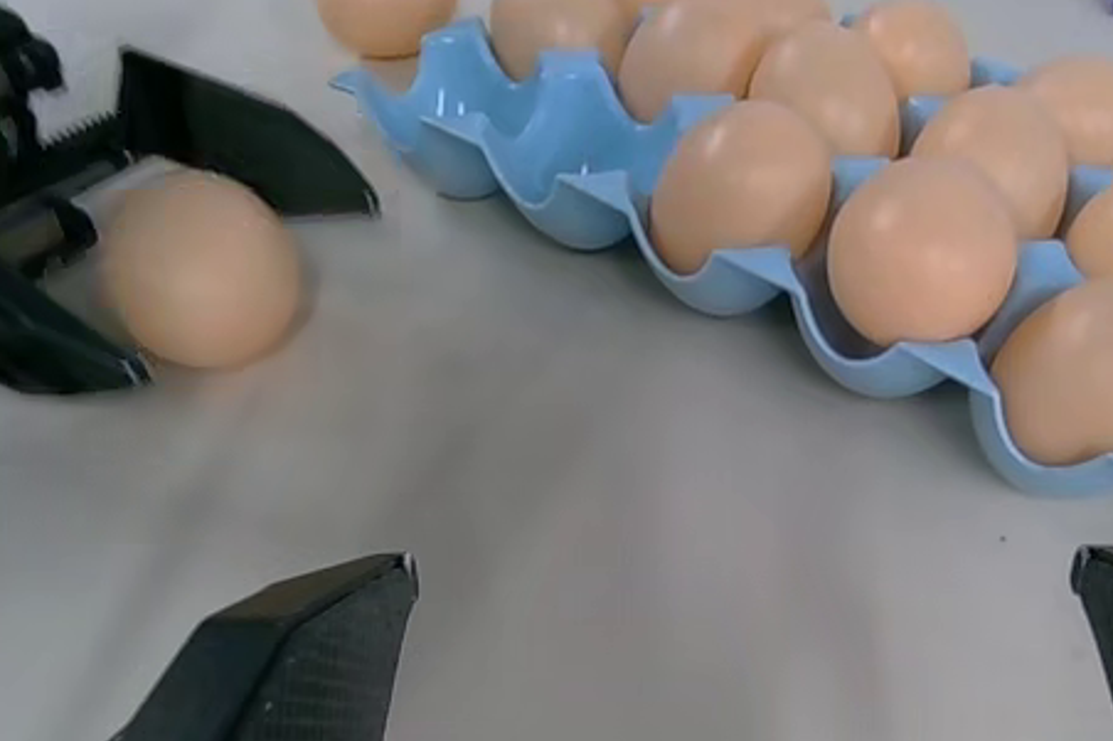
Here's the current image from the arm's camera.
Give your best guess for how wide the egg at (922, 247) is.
roughly 1.6 inches
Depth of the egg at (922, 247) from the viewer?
roughly 8.3 inches
